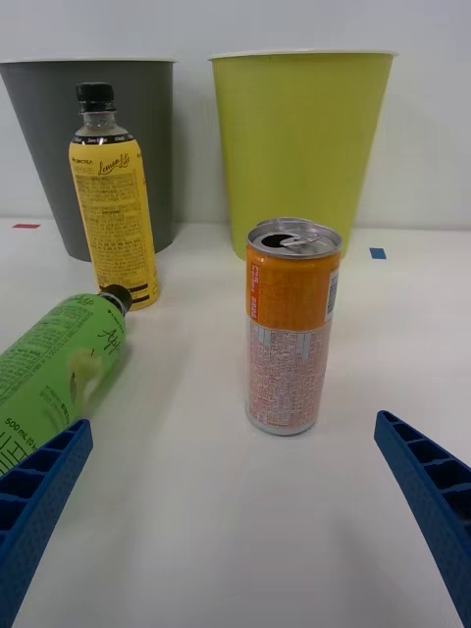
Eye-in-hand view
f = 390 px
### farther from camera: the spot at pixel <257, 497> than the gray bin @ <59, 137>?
No

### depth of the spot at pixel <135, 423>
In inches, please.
Roughly 10.9 in.

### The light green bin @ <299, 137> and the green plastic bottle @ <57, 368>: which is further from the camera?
The light green bin, by depth.

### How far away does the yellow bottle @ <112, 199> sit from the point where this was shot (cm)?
About 34.0 cm.

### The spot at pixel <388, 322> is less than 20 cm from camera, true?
No

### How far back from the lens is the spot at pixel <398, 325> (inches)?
It's about 14.8 in away.

